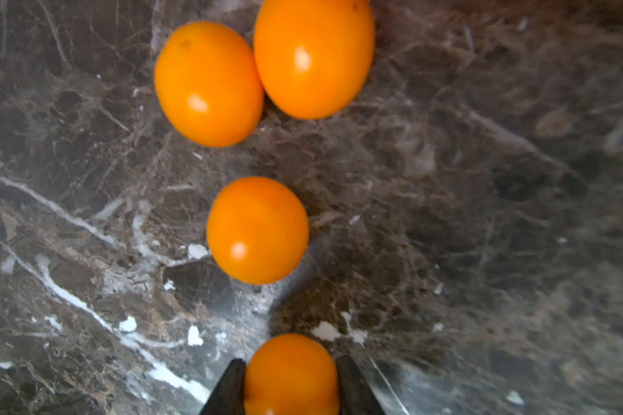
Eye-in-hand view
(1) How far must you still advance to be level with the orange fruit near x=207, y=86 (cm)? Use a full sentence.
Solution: For the fingertips to be even with the orange fruit near x=207, y=86, the arm must advance 1.5 centimetres.
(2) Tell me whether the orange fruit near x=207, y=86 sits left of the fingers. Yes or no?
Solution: yes
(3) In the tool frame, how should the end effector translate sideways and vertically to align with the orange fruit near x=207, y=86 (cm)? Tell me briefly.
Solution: You'd move 2.4 centimetres left and 8.9 centimetres up.
